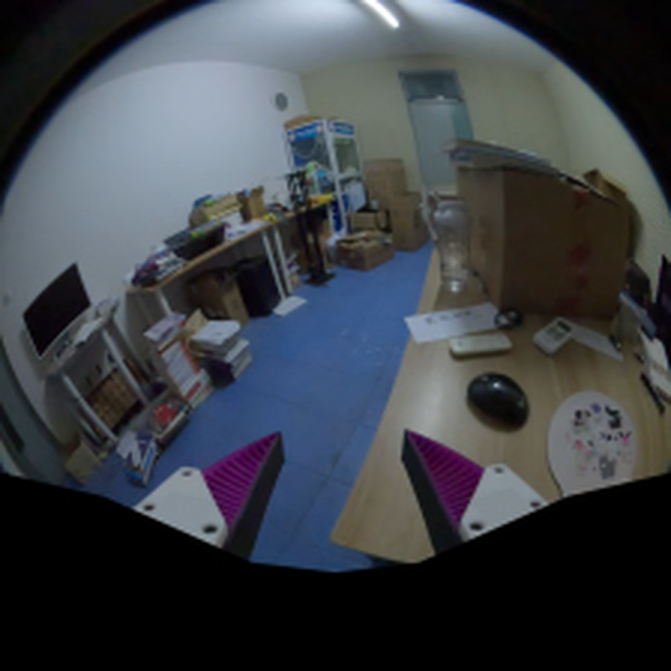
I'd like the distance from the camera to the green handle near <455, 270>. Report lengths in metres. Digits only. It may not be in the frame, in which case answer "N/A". N/A
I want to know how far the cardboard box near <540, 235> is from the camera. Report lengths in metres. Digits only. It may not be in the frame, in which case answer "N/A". 0.365
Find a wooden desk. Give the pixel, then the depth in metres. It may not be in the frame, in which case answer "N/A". <393, 483>, 0.264m
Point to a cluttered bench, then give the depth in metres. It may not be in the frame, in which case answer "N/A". <247, 235>, 1.939m
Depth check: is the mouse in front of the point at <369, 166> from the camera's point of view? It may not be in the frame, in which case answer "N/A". yes
